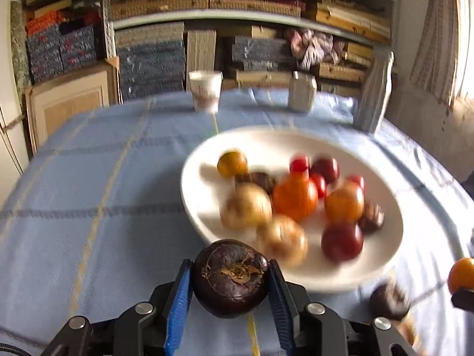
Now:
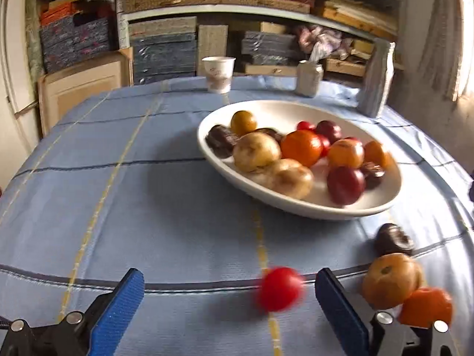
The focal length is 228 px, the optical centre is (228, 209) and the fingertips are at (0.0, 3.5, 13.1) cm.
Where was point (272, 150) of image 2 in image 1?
[264, 209]
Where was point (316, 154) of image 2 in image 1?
[311, 206]
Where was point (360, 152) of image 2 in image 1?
[360, 200]
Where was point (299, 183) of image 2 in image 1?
[292, 252]
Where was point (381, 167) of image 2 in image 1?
[380, 208]
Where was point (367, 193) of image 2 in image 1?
[364, 243]
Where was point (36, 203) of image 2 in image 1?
[20, 256]
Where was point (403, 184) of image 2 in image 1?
[404, 233]
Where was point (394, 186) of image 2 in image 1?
[394, 239]
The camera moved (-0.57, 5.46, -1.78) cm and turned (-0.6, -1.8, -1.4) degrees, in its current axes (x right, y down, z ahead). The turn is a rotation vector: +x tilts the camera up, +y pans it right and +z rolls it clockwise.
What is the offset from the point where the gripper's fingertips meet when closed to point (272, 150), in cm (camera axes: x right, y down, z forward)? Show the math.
Same point in image 1: (264, 209)
Lens distortion: small
Corrected for the turn = (264, 209) rotated by (0.6, 1.8, 1.4) degrees = (271, 208)
Parallax in y = 208 − 150 = 58 px
Pixels from centre = 208 − 209 = -1 px
Depth = (focal length × move down − pixels from centre × move ahead) ÷ parallax = (228 × 5.46 − (-1) × (-1.78)) ÷ 58 = (1244.88 − 1.78) ÷ 58 = 1243.1 ÷ 58 = 21.4 cm
Right of the camera ≈ 4.2 cm
Down from the camera ≈ -5.7 cm
From the fingertips = (right, down, depth) − fingertips = (4.2, -5.7, 21.4) − (0.0, 3.5, 13.1) = (4.2, -9.2, 8.3) cm
Between the fingers? no
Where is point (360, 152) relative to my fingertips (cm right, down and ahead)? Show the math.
Same point in image 1: (360, 200)
Lens distortion: too large to triangulate
Depth ≈ 21.5 cm
Right of the camera ≈ 14.5 cm
Down from the camera ≈ -6.3 cm
From the fingertips = (right, down, depth) − fingertips = (14.5, -6.3, 21.5) − (0.0, 3.5, 13.1) = (14.5, -9.8, 8.4) cm
Between the fingers? no
